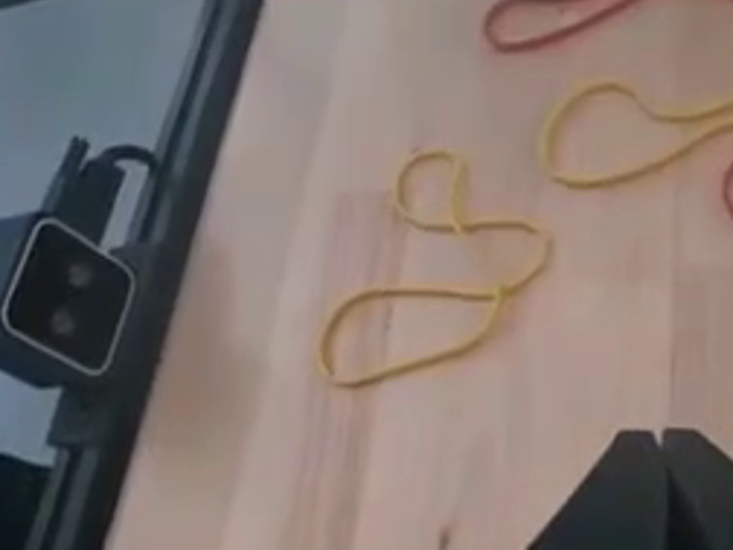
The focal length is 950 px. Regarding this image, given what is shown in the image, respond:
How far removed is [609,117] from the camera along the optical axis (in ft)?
1.025

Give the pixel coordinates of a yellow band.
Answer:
[429,292]

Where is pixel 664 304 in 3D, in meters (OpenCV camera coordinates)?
(0.087, 0.008, 0.267)

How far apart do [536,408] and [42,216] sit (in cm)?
17.3

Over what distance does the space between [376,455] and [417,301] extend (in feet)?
0.175

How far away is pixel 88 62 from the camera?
6.407ft

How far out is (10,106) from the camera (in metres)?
2.003

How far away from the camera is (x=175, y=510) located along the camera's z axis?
1.037 feet

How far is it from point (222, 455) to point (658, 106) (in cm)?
18.3

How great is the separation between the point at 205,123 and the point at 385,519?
198 mm

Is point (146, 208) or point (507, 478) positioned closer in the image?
point (507, 478)

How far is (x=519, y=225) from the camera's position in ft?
1.006

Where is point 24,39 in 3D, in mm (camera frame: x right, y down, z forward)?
(-663, -467, 2109)

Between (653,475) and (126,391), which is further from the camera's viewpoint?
(126,391)

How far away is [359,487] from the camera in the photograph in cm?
28.6

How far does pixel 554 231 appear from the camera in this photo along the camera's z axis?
0.299m

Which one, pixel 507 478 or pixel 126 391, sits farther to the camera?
pixel 126 391

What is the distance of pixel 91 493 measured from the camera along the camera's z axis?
0.334 meters
